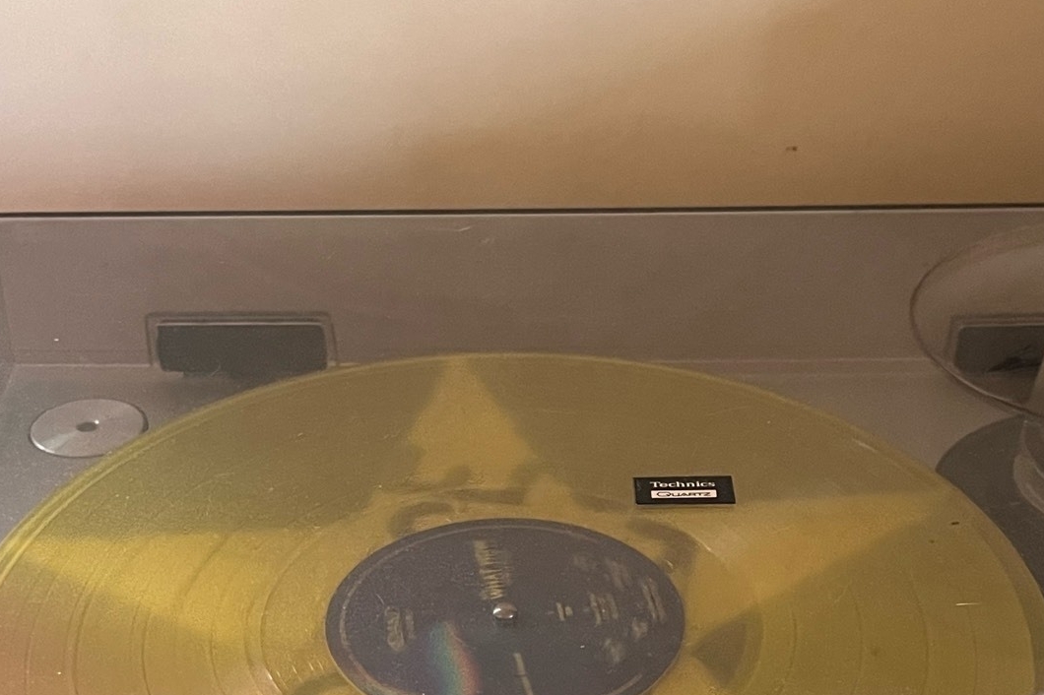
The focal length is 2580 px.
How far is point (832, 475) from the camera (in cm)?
77.9
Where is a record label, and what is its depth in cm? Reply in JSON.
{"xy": [507, 625], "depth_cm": 71.6}
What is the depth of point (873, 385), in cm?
83.7
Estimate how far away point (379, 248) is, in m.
0.888
